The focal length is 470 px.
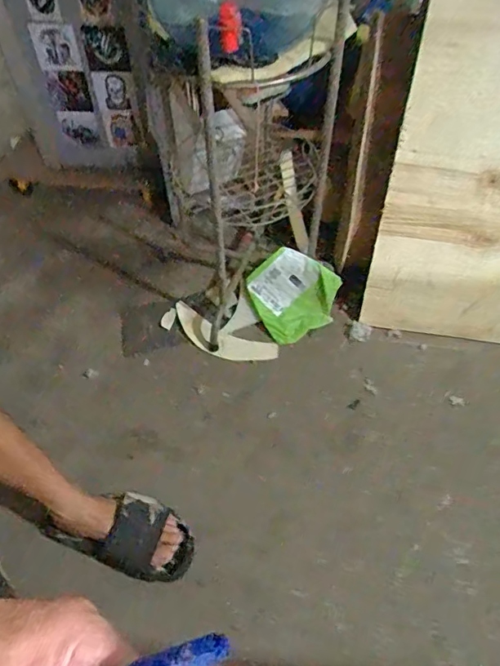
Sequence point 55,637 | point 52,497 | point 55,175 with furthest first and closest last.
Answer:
point 55,175 > point 52,497 > point 55,637

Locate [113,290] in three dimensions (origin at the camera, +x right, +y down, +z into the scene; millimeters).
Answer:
(-361, -113, 1253)

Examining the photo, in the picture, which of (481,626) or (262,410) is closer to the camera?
(481,626)

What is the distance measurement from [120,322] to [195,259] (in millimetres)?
257

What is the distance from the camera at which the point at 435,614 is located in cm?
75.5

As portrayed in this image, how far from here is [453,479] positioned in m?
0.893

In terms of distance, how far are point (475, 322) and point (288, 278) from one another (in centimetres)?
42.6

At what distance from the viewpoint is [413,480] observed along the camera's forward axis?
2.922 ft

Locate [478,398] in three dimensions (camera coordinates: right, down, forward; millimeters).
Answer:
(487, 140, 1013)

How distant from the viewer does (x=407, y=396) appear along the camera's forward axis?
1.004 meters

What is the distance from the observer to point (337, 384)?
1.025 metres

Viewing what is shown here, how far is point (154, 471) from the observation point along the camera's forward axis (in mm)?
899

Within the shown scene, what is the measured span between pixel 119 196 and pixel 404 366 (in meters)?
0.926

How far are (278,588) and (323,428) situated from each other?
30.6 cm

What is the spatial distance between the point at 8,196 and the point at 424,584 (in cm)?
163.2

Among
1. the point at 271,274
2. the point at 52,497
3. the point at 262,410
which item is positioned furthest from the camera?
the point at 271,274

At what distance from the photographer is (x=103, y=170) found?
140.4 centimetres

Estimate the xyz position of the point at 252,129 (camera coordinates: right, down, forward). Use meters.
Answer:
(0.006, -0.458, 1.068)

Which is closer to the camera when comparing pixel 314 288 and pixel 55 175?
pixel 314 288

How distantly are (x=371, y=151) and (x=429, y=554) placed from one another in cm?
79.9

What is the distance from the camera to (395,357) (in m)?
1.061

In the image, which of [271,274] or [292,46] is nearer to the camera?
[292,46]

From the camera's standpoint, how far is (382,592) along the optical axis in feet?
2.553
